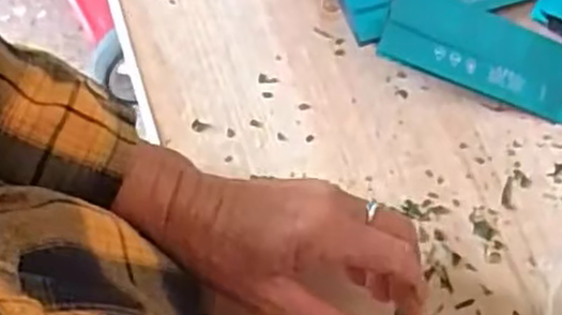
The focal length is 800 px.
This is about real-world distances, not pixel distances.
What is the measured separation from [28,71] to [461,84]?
258mm

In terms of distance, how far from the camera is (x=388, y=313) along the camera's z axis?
452mm

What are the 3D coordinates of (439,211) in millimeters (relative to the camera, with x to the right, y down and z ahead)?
(96, 33, 481)

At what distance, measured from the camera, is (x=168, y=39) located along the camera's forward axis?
53.4cm

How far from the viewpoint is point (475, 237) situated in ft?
1.560

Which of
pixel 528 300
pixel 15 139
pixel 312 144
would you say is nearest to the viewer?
pixel 15 139

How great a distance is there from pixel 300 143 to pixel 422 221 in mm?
91

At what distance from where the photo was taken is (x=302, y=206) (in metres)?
0.380

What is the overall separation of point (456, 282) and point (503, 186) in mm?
69

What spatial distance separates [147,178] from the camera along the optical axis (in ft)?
1.266

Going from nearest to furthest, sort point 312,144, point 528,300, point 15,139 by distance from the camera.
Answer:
1. point 15,139
2. point 528,300
3. point 312,144

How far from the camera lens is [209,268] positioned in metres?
0.389

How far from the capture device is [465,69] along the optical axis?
0.495 metres

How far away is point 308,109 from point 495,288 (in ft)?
0.518

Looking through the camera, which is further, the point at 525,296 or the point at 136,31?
the point at 136,31

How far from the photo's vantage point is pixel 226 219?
38.3 cm

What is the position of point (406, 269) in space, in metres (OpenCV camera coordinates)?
(0.060, 0.054, 0.382)

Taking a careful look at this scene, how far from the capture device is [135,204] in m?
0.380

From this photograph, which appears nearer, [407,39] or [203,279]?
[203,279]

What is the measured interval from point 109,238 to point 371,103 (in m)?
0.225

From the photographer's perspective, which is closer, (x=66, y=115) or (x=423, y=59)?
(x=66, y=115)

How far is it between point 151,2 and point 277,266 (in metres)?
0.241

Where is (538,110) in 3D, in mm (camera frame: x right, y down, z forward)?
(164, -30, 502)
